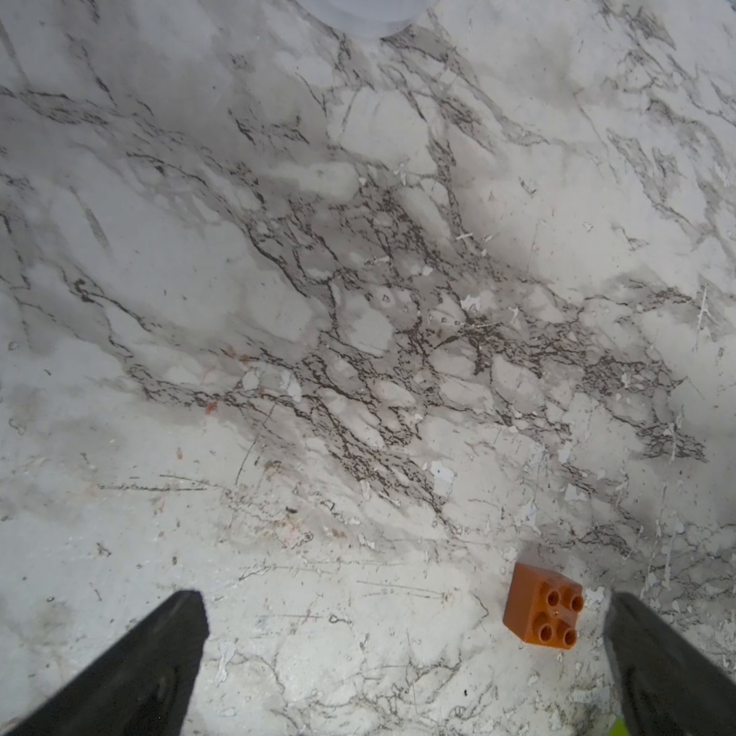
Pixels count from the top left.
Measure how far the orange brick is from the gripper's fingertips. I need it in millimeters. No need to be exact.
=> The orange brick lies roughly 145 millimeters from the fingertips.
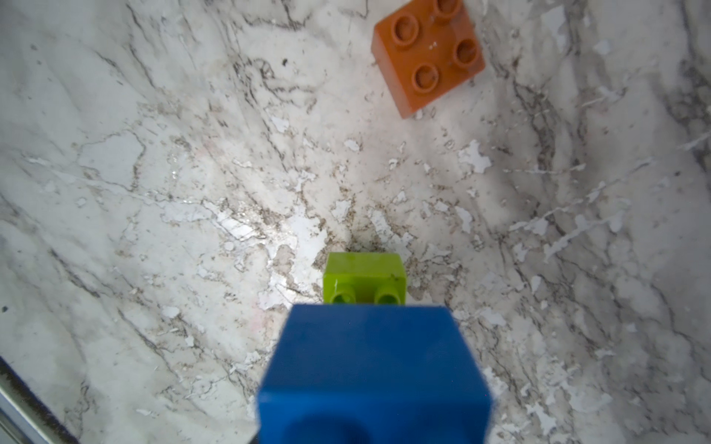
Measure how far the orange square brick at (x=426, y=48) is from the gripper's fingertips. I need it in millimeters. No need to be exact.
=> The orange square brick at (x=426, y=48) lies roughly 112 millimeters from the fingertips.
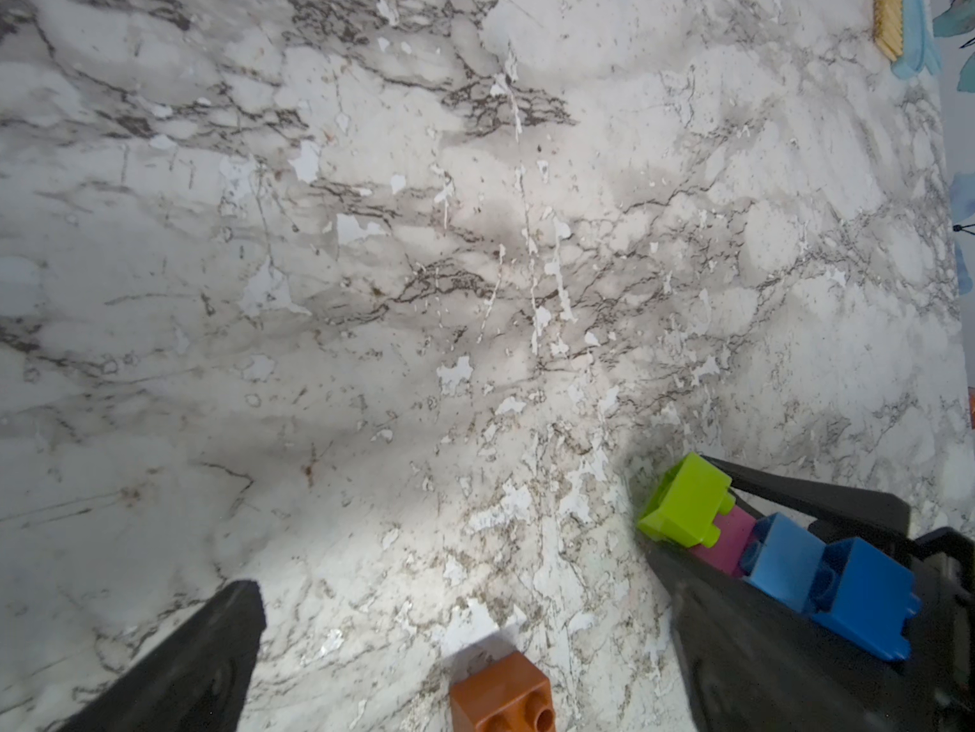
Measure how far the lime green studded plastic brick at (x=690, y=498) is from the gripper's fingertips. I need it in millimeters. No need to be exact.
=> The lime green studded plastic brick at (x=690, y=498) lies roughly 128 millimeters from the fingertips.
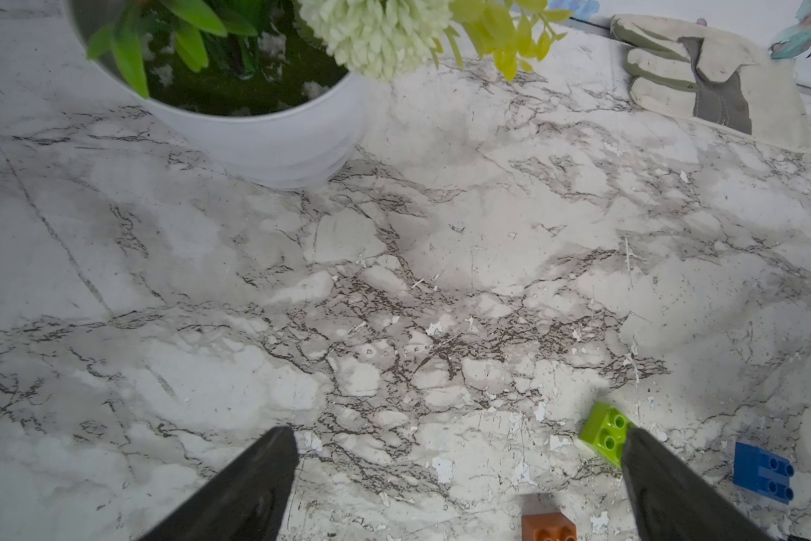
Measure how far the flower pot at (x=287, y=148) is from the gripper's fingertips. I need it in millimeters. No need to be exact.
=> The flower pot lies roughly 151 millimeters from the fingertips.
